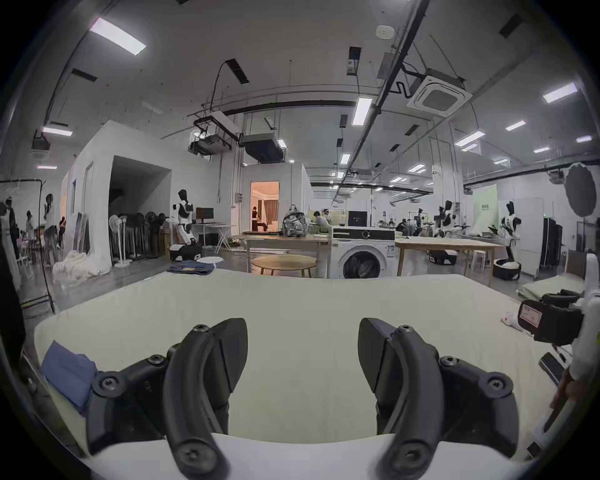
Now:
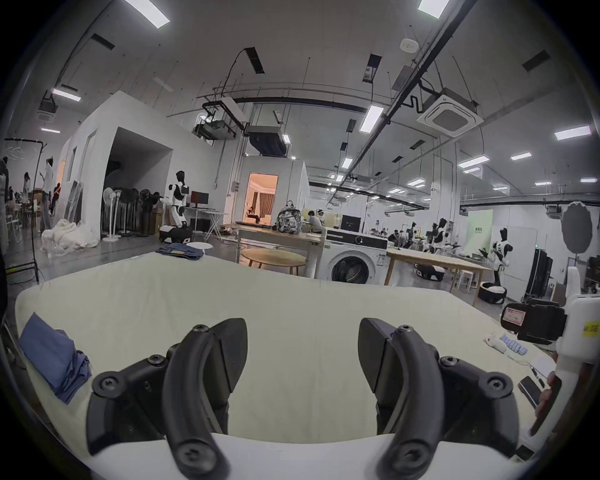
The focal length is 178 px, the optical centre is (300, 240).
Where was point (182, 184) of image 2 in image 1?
[185, 202]
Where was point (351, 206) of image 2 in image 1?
[356, 201]
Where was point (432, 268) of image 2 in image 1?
[444, 252]
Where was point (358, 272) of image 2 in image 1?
[370, 266]
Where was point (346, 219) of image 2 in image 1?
[352, 215]
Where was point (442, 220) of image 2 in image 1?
[448, 202]
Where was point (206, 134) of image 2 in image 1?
[202, 150]
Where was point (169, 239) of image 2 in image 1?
[180, 257]
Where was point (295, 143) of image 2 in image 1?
[291, 146]
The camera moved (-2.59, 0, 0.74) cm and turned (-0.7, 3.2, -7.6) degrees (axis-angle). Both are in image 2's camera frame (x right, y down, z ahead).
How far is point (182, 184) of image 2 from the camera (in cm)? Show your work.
Match in image 1: (185, 202)
Lens distortion: too large to triangulate
Depth by eye: about 311.3 cm
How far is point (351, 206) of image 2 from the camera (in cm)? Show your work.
Match in image 1: (356, 201)
Lens distortion: small
With the camera's turn undone = (356, 201) rotated by (0.7, -3.2, 7.6) degrees = (350, 206)
Disparity in x = 350 - 351 = -1 px, too small to triangulate
Depth by eye: about 823.5 cm
